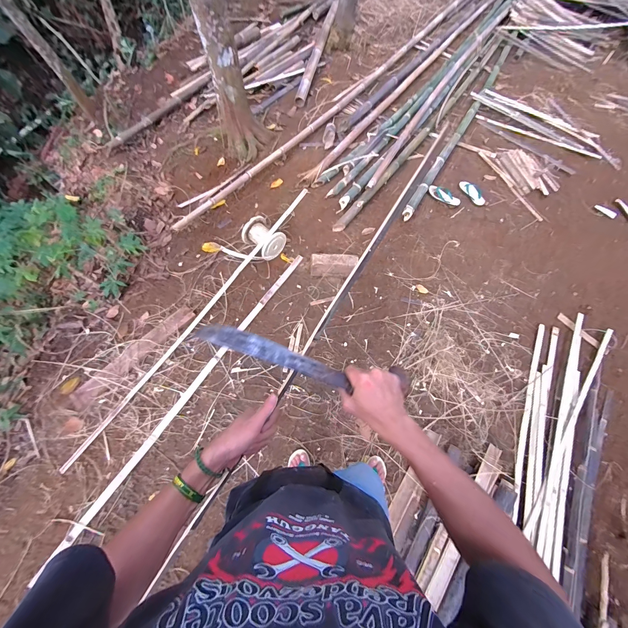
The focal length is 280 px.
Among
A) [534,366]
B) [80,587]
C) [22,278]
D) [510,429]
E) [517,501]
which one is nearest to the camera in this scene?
[80,587]

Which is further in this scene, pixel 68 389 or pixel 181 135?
pixel 181 135

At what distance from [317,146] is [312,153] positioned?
0.312ft

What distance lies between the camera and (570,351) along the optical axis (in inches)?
64.29

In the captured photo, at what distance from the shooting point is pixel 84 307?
1.690 m

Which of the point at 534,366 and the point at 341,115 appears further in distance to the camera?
the point at 341,115

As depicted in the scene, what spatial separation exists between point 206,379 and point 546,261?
229.3 cm

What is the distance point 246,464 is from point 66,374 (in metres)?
1.100

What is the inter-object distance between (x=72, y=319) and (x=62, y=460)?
2.553 ft

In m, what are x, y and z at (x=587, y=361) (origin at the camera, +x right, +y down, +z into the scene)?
(1.564, 0.271, 1.618)

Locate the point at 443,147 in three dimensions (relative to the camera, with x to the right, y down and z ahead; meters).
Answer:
(0.996, -1.280, 2.175)

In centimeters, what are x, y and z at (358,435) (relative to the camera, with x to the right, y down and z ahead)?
(22.2, 61.1, 141.6)

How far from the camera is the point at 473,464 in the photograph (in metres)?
1.345

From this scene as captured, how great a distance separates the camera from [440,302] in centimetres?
171.9

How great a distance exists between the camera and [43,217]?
190.3cm

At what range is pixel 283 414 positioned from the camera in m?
1.464

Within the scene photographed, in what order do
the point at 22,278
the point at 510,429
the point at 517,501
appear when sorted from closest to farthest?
the point at 517,501, the point at 510,429, the point at 22,278

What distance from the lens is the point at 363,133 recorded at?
2.226 metres

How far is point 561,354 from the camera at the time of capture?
1627 mm

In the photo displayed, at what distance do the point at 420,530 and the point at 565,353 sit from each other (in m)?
1.279

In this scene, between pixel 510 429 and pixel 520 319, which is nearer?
pixel 510 429

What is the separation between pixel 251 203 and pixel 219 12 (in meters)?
0.953

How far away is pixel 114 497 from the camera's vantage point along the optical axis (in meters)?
1.268
